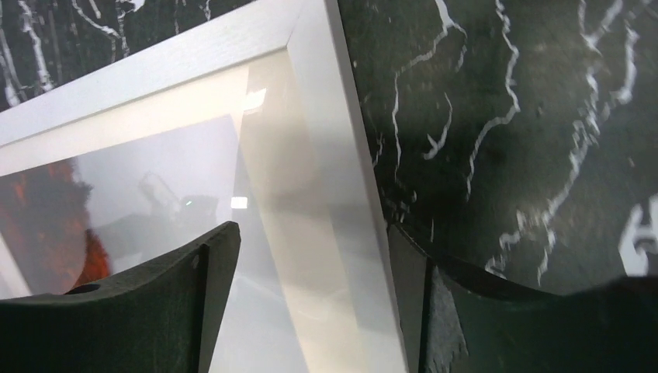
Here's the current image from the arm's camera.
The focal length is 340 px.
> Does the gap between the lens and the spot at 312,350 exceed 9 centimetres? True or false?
true
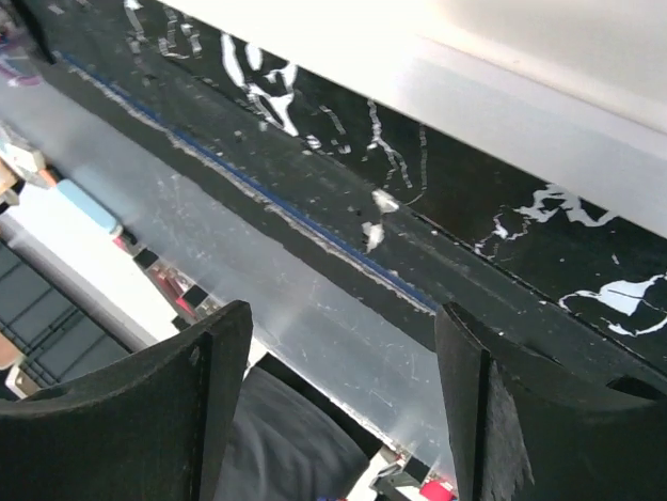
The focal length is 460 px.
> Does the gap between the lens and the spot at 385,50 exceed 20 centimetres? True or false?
false
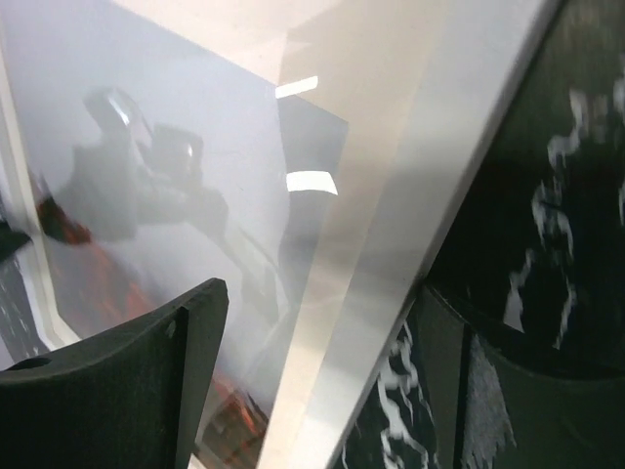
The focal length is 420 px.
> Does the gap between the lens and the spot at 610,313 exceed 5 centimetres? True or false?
true
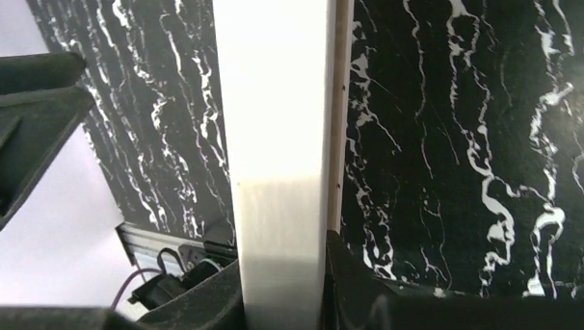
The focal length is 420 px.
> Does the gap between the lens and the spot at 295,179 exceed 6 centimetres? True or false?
true
